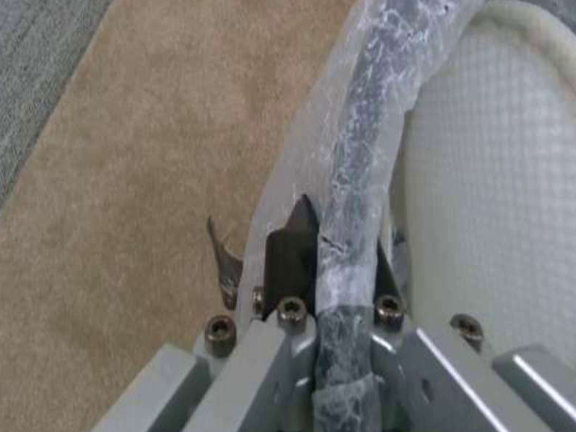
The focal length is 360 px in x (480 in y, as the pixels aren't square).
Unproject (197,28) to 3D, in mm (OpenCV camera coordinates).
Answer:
(-147, -231, 588)

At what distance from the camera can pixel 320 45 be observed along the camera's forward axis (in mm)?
598

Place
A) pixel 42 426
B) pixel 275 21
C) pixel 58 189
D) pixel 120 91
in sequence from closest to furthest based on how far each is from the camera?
pixel 42 426
pixel 58 189
pixel 120 91
pixel 275 21

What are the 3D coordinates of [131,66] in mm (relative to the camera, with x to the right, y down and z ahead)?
(-238, -170, 544)

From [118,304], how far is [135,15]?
0.373 metres

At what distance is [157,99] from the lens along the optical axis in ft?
1.726

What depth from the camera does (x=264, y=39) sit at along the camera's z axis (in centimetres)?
59.2

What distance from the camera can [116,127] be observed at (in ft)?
1.641

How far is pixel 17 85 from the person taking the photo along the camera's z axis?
51.9cm

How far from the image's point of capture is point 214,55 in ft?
1.863

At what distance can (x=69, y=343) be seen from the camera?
38.9 cm

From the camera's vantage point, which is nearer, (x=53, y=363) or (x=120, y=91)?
(x=53, y=363)

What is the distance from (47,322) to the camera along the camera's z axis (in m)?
0.394

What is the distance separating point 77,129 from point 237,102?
0.740 ft

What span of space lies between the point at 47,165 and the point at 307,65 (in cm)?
39.0

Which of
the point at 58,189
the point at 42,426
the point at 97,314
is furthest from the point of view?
the point at 58,189

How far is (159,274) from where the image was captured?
0.428 metres

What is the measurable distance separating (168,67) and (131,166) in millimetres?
142

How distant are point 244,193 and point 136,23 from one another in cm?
30.0

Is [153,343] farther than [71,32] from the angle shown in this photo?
No

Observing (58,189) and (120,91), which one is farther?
(120,91)

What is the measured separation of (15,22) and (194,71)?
11.70 inches

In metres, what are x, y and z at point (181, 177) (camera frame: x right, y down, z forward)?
(-0.142, -0.039, 0.480)
